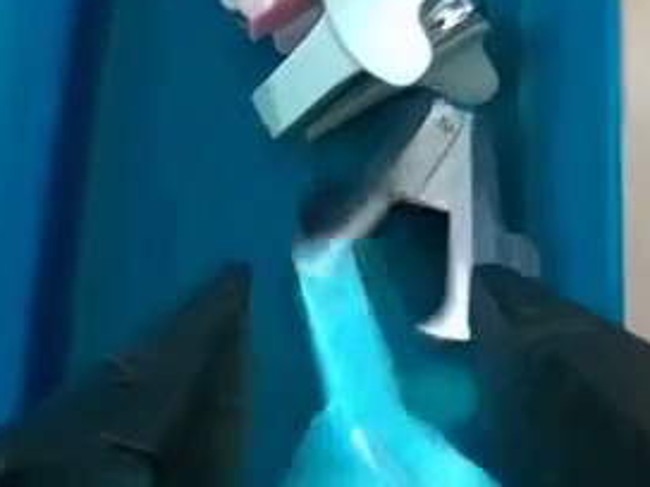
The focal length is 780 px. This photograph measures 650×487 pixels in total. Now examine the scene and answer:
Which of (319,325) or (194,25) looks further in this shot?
(194,25)

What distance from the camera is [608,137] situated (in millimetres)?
122

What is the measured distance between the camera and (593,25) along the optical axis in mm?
132

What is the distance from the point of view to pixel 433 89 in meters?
0.168

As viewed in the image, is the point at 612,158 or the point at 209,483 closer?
the point at 209,483

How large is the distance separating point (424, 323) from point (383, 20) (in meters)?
0.065

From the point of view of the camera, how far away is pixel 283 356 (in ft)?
0.608

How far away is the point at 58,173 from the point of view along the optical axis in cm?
18.9

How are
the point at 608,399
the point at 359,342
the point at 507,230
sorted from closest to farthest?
1. the point at 608,399
2. the point at 359,342
3. the point at 507,230

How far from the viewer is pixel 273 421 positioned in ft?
0.603

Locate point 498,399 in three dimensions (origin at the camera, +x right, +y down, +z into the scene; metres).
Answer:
(0.021, 0.019, 0.098)

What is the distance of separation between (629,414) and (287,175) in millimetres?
132

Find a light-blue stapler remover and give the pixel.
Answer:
(364,423)

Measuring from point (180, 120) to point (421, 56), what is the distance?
75 mm

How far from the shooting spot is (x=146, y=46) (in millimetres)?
199

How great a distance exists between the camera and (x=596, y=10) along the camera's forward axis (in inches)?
5.20

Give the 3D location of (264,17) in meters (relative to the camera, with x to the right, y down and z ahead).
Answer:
(-0.014, -0.051, 0.172)

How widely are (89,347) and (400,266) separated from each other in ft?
0.262
